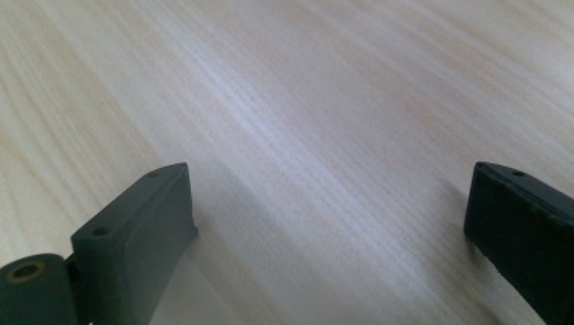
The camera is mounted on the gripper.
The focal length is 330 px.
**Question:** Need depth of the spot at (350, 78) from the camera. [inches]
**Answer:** 4.7

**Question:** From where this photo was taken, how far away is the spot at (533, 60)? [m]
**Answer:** 0.118

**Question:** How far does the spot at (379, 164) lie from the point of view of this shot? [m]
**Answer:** 0.108

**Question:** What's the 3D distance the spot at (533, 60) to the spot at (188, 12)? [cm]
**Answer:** 13.5

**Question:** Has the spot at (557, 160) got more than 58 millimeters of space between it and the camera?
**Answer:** yes

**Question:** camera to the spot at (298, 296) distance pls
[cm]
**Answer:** 9.6

